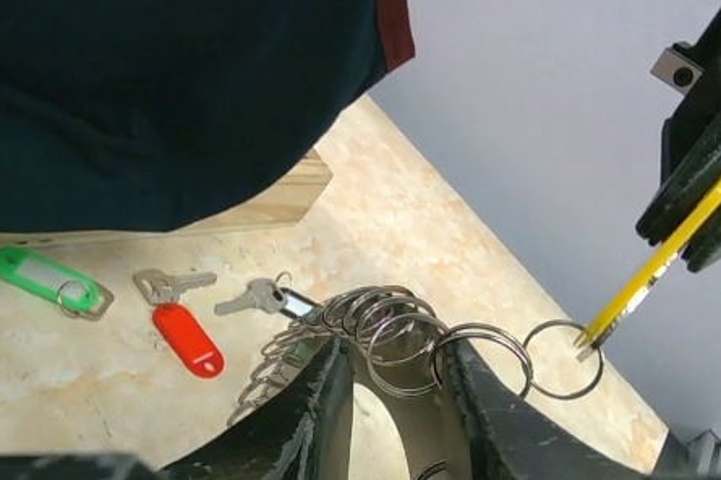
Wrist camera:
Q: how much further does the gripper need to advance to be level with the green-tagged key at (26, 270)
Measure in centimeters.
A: Something like 10.8 cm.
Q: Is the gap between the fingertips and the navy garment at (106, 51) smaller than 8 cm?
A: nope
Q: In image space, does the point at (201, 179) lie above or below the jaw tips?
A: The point at (201, 179) appears above the jaw tips in the camera image.
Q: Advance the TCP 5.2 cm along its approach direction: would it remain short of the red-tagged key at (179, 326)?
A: yep
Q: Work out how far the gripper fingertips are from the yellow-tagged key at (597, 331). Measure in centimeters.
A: It's 4.5 cm.
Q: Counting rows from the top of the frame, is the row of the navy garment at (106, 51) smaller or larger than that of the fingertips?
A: The row number is smaller for the navy garment at (106, 51).
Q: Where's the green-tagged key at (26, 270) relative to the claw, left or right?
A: Left, that's it.
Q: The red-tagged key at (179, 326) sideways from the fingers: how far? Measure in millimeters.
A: Around 115 mm left.
